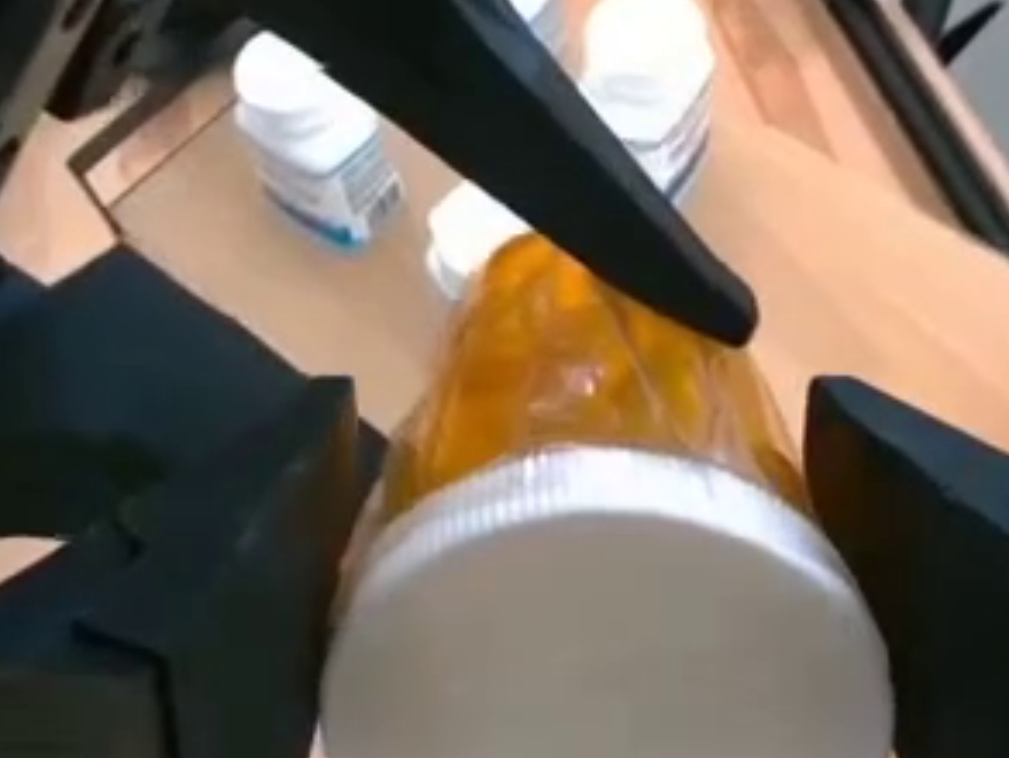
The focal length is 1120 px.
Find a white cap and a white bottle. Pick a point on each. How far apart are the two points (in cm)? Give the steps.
White cap: at (607, 663), depth ~ 8.0 cm
White bottle: at (308, 122), depth ~ 37.3 cm
Difference in the image plane ~ 9.5 cm
Depth difference = 37.3 - 8.0 = 29.3 cm
Distance = sqrt(difference in the image plane**2 + depth difference**2) = sqrt(9.5**2 + 29.3**2) = 30.8 cm
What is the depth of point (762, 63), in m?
0.649
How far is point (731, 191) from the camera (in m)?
0.428
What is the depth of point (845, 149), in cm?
60.9
